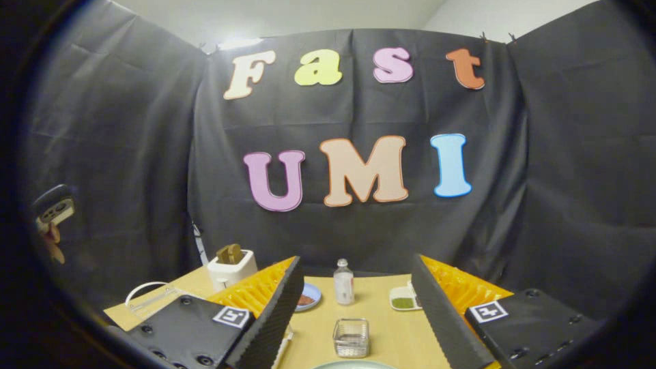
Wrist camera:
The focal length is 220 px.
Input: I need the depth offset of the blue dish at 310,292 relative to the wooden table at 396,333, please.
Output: 24.7 cm
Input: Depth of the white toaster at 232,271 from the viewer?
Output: 60.8 cm
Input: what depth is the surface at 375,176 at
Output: 89.4 cm
